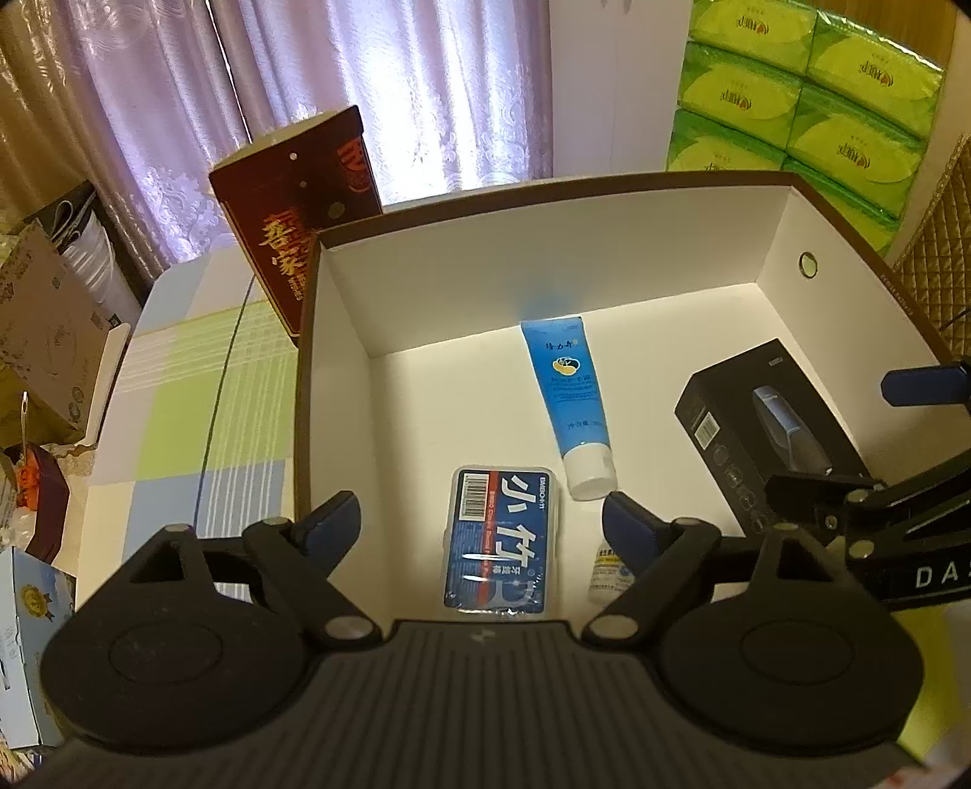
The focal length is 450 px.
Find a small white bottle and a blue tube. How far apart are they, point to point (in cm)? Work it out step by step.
Small white bottle: pixel (607, 567), depth ≈ 23.1 cm
Blue tube: pixel (567, 388), depth ≈ 28.8 cm
Difference in the image plane ≈ 10.0 cm
Depth difference = 28.8 - 23.1 = 5.7 cm
Total distance = sqrt(difference in the image plane^2 + depth difference^2) = sqrt(10.0^2 + 5.7^2) = 11.5 cm
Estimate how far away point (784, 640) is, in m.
0.049
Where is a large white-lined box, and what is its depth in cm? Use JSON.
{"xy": [546, 273], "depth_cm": 29.6}
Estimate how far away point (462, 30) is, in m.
0.884
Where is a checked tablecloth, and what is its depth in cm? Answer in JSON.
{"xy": [181, 395], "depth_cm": 33.0}
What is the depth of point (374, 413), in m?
0.296
